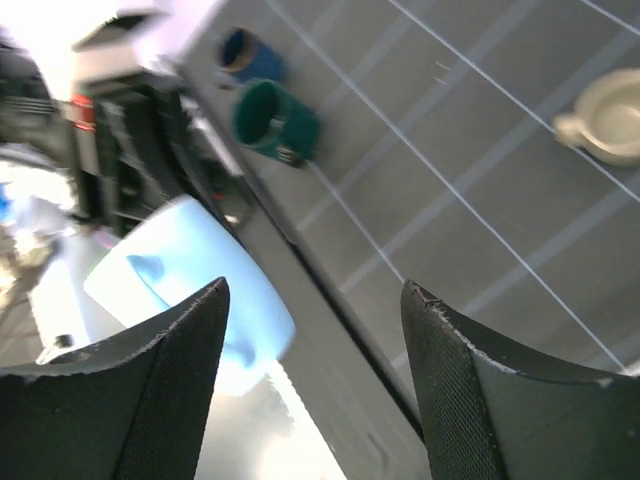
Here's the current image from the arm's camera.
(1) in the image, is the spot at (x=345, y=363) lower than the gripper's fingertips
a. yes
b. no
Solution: a.
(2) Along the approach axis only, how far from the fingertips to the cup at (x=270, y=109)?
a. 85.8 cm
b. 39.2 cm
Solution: b.
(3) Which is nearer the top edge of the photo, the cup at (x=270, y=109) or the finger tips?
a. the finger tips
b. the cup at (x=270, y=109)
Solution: b.
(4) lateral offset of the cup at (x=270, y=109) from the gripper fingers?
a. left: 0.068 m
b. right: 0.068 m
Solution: a.
